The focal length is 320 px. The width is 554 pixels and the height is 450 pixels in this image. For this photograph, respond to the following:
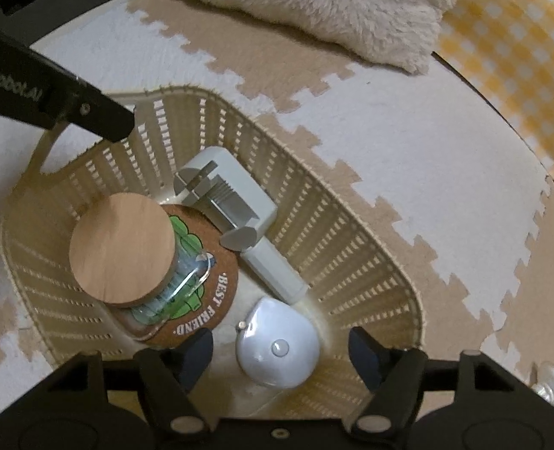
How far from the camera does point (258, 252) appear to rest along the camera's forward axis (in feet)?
0.62

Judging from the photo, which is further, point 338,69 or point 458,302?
point 338,69

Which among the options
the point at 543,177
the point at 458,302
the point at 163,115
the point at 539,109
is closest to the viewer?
the point at 163,115

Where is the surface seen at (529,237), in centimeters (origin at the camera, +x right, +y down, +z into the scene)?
(29.3, 0.6, 28.4)

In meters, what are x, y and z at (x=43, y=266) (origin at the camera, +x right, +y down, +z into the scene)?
(-0.129, 0.019, 0.140)

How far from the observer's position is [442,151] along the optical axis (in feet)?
0.99

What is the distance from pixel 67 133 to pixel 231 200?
0.622 ft

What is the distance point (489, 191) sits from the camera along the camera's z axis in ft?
0.96

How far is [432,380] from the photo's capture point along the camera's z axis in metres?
0.08

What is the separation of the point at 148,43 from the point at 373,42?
24.5cm

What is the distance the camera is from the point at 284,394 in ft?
0.61

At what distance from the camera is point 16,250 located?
11.5 cm

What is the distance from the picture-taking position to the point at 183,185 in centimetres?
18.8

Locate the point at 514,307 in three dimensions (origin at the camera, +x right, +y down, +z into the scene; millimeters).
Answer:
(239, 77, 246)

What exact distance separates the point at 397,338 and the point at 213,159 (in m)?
0.13

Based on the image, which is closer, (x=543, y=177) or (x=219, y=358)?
(x=219, y=358)

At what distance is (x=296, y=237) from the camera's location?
0.19 m

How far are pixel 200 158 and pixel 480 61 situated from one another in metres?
0.40

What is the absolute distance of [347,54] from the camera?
1.099ft

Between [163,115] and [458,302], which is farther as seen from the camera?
[458,302]

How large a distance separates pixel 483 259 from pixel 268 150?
0.24 meters

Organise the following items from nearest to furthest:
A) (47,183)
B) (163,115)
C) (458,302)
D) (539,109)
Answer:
1. (47,183)
2. (163,115)
3. (458,302)
4. (539,109)

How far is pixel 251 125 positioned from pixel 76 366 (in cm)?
12.9
